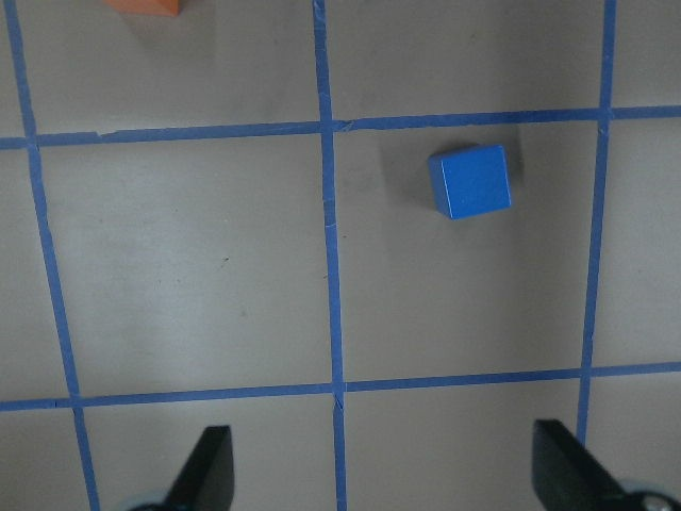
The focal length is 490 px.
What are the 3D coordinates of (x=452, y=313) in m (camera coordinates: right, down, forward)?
(0.102, 0.054, 0.457)

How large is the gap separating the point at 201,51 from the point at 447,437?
1.359ft

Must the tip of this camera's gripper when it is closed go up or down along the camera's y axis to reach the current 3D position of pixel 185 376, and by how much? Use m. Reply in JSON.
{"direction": "down", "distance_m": 0.055}

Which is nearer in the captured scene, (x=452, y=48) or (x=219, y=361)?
(x=452, y=48)

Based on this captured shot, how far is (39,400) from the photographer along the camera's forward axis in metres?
0.460

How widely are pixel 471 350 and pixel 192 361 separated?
10.28 inches

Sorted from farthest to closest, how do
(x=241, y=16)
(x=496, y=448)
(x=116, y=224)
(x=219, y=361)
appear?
(x=496, y=448) → (x=219, y=361) → (x=116, y=224) → (x=241, y=16)

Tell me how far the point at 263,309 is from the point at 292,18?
0.246 m

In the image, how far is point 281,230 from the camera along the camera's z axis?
434mm

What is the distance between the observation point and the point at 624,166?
433 millimetres

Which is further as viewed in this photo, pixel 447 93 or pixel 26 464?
pixel 26 464

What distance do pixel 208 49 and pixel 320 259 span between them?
0.196 m

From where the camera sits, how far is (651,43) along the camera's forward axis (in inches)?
16.16

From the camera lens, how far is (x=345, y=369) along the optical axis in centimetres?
46.5

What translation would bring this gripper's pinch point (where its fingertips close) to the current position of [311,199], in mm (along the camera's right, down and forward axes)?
(-39, -106, 269)

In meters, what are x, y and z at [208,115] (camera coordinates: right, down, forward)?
(-0.112, -0.116, 0.410)

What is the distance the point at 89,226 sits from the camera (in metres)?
0.427

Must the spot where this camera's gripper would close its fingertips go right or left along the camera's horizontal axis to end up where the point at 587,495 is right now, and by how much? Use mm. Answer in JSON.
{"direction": "right", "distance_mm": 44}

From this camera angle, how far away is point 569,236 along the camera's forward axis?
44.5 centimetres

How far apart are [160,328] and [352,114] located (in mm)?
256

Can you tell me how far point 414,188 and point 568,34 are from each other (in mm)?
177

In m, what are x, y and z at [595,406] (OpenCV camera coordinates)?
(0.247, 0.148, 0.484)

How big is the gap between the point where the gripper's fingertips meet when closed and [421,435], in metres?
0.351

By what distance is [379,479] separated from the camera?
49.3 centimetres

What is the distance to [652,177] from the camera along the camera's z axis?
0.436 m

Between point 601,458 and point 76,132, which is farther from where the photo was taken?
point 601,458

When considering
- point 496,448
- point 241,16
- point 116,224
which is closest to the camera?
point 241,16
